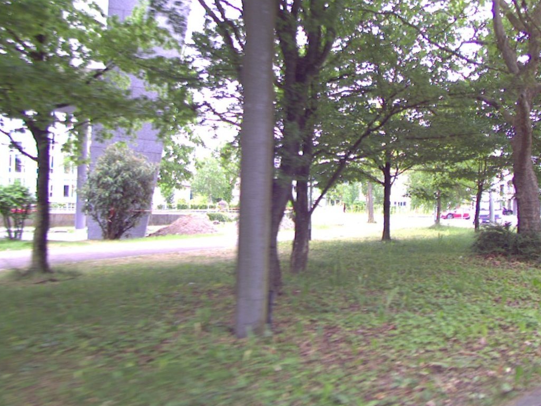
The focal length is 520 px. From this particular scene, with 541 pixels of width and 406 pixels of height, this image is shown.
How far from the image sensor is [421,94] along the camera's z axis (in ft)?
28.1

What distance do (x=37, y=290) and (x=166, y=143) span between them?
227 inches

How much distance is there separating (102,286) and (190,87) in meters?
3.11

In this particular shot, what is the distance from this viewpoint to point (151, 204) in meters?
22.9

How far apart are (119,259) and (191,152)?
2104 cm

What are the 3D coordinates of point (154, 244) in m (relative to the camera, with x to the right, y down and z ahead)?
(-3.53, 1.22, 16.19)

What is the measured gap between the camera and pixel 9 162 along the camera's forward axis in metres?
81.1

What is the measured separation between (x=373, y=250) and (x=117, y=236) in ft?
32.3

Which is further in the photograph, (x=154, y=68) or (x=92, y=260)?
(x=92, y=260)

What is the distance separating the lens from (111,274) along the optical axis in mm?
9407

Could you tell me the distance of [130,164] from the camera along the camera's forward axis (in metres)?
18.7

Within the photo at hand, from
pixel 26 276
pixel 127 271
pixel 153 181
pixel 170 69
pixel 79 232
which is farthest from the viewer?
pixel 79 232

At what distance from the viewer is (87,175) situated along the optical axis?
60.8 feet

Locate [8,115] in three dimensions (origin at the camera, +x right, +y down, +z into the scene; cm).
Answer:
(-380, -122, 774)

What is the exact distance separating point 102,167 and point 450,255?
39.1 ft

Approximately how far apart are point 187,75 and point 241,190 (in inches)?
96.4

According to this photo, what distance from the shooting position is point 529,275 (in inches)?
337

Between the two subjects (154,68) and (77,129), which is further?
(77,129)

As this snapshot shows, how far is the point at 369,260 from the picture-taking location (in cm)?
1121

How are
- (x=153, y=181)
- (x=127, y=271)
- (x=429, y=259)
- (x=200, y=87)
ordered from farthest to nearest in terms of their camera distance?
1. (x=153, y=181)
2. (x=429, y=259)
3. (x=127, y=271)
4. (x=200, y=87)

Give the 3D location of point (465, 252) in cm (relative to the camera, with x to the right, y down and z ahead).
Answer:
(492, 120, 1306)

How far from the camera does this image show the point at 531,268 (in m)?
9.81
